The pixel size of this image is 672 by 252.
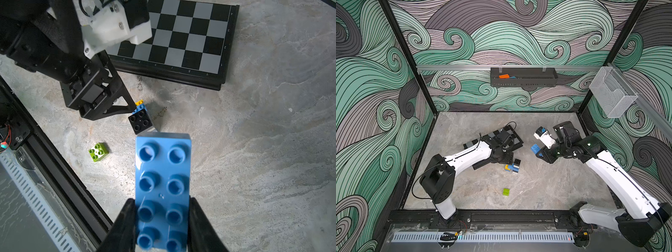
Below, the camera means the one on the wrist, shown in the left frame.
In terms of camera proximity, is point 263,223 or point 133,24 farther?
point 263,223

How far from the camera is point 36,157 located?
1.177 feet

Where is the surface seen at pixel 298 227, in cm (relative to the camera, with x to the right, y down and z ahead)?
(26.6, 19.6, 31.2)

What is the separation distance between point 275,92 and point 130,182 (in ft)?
1.28

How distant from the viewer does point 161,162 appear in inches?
3.19

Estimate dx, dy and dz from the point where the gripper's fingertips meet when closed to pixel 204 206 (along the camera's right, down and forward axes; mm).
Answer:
(86, 119, 230)

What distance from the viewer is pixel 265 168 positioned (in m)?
0.33

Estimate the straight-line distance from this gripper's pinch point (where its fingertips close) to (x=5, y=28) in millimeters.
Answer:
195

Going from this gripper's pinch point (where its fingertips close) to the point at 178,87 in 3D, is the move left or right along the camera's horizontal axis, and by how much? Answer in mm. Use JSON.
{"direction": "right", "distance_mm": 31}

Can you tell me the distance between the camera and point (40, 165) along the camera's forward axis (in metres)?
0.35

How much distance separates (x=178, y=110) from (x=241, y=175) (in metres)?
0.19

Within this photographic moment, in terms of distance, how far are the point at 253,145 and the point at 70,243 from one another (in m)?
0.48

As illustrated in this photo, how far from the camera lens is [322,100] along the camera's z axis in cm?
33.3

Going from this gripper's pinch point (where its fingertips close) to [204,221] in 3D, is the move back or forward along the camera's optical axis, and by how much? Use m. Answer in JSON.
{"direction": "back", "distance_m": 0.020}

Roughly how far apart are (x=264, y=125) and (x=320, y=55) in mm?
196

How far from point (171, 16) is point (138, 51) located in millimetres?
107

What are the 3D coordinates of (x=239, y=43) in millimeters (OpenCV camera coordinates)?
(173, -187, 354)

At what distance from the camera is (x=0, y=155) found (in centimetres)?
35.9

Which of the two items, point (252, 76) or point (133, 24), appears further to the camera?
point (252, 76)

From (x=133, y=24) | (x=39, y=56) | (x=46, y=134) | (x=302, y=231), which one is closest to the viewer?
(x=39, y=56)

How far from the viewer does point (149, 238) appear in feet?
0.27

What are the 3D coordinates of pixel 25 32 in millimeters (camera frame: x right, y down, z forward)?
(-139, -85, 128)

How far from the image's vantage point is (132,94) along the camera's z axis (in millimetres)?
358

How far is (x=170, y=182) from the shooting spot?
80mm

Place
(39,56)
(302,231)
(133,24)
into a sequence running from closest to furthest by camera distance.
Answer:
(39,56), (133,24), (302,231)

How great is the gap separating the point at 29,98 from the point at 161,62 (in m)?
0.38

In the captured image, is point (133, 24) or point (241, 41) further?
point (241, 41)
